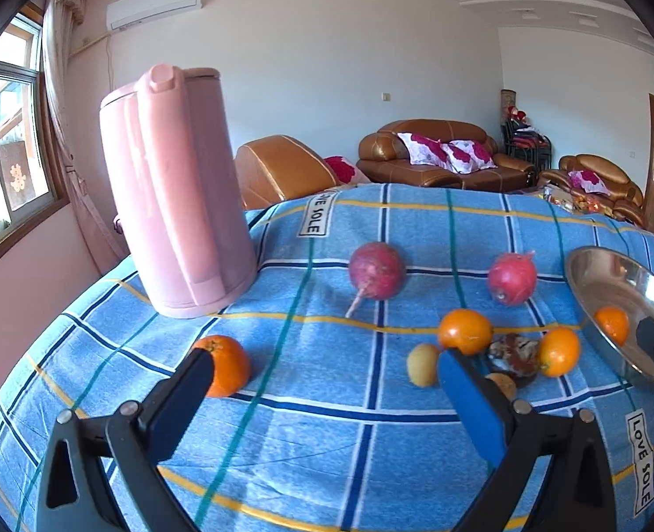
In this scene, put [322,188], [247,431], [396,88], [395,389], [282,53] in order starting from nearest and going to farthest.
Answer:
[247,431], [395,389], [322,188], [282,53], [396,88]

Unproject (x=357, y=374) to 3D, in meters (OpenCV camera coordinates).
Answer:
(0.021, 0.075, 0.175)

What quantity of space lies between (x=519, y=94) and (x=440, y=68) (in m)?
1.692

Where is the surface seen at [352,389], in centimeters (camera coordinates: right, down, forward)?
(1.7, 8.2, 16.6)

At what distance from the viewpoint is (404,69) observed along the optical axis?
227.6cm

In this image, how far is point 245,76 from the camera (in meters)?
1.762

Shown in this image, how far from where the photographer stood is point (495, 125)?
10.254ft

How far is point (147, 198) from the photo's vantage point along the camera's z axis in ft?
0.585

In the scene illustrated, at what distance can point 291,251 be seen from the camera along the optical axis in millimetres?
298

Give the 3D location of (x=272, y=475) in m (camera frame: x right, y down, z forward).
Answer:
(-0.030, 0.117, 0.115)

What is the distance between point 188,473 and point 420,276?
0.860ft

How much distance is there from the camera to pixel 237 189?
0.257 m

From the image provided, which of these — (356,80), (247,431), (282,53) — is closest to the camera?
(247,431)

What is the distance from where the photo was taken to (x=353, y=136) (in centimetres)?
241.6

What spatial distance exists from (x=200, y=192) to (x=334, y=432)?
0.193m

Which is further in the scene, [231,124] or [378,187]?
[231,124]

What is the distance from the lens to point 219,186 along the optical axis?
0.714ft

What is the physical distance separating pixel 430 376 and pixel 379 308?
0.091 m

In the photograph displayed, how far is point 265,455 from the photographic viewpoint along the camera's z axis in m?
0.127

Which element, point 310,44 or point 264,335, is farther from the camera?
point 310,44

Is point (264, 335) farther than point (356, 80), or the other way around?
point (356, 80)

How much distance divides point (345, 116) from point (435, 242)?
8.048ft

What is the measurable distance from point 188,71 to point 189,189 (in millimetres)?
97
